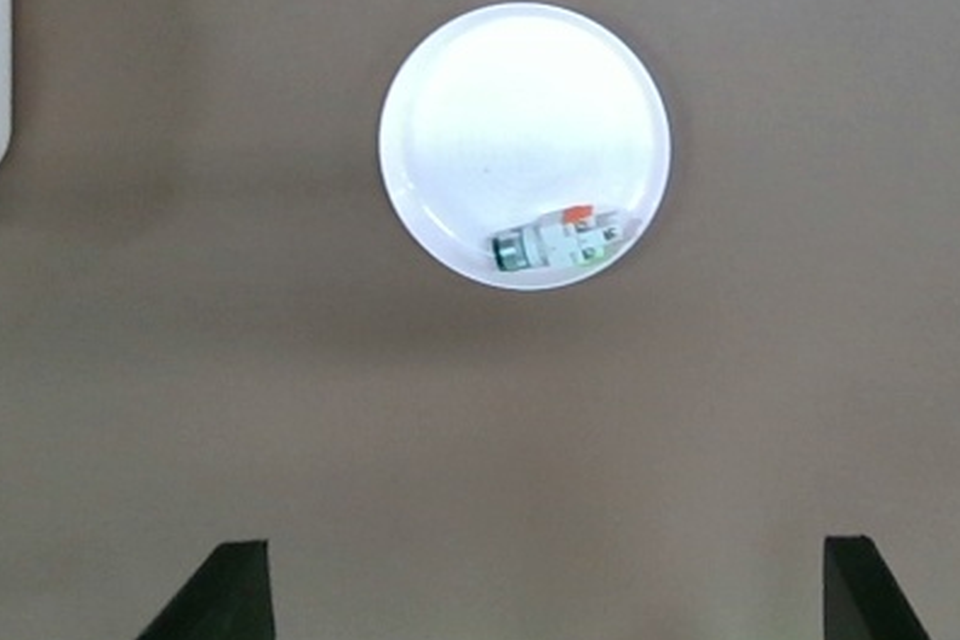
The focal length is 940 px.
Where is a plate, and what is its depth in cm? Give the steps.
Position in the image: (524, 122)
Edges: (421, 43), (627, 249)
Size in the image = sqrt((627 - 421)^2 + (249 - 43)^2) = 291 px
Actual size: about 18.5 cm
Distance from the camera = focal length * actual size / size in the image = 940 * 18.5 / 291 = 59.8 cm
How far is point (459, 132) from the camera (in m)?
0.610
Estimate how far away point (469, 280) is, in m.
0.637
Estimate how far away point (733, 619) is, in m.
0.693
